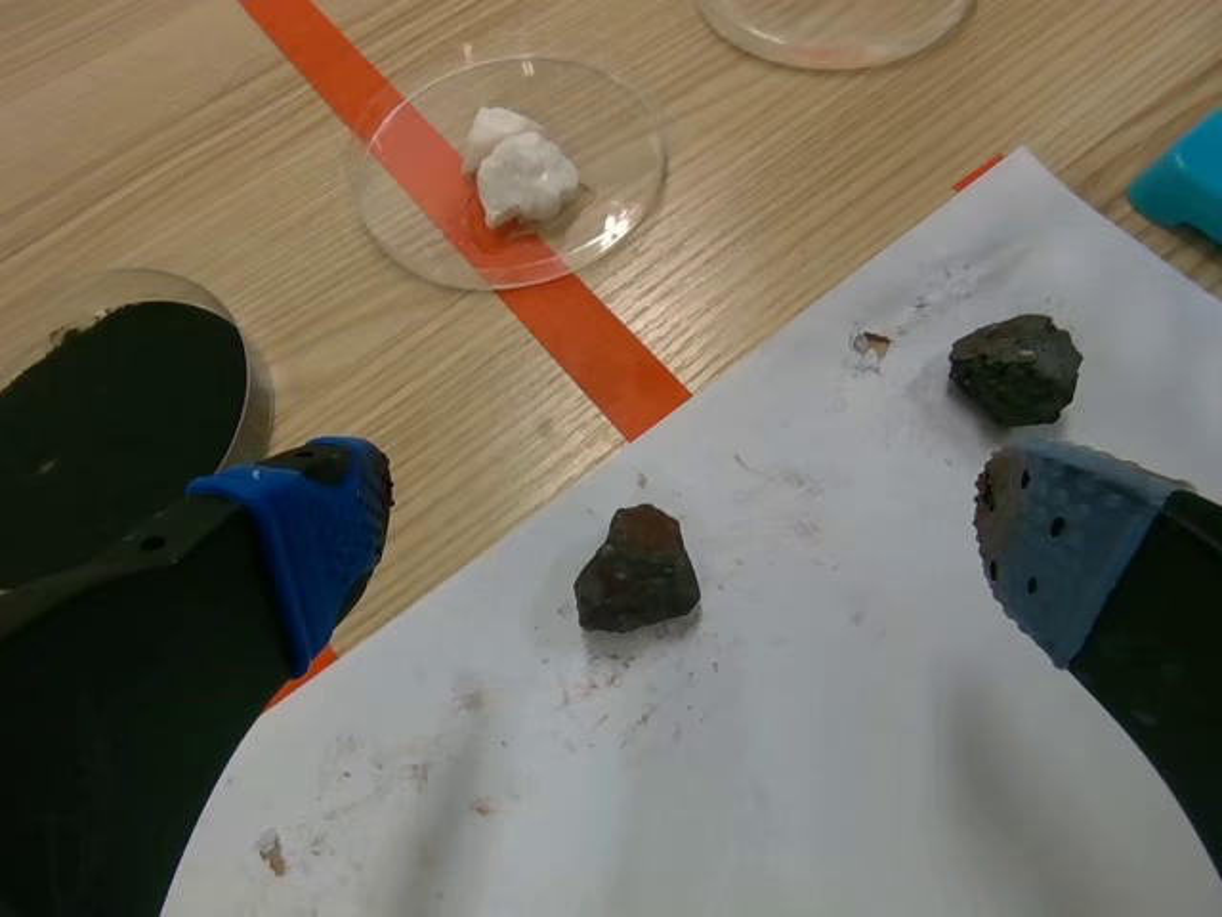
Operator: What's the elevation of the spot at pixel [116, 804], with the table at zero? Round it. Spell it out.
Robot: Nine centimetres
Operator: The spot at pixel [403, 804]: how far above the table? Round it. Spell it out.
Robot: Zero centimetres
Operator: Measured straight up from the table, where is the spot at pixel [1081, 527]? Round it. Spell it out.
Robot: Seven centimetres
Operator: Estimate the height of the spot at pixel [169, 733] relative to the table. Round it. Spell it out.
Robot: Nine centimetres
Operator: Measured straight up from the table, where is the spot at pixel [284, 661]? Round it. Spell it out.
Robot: Seven centimetres
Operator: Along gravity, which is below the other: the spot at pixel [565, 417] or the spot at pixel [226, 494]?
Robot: The spot at pixel [565, 417]
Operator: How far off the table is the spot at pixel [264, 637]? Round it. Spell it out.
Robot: Eight centimetres
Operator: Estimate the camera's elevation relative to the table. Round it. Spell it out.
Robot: Sixteen centimetres
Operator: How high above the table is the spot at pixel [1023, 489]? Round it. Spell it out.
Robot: Seven centimetres
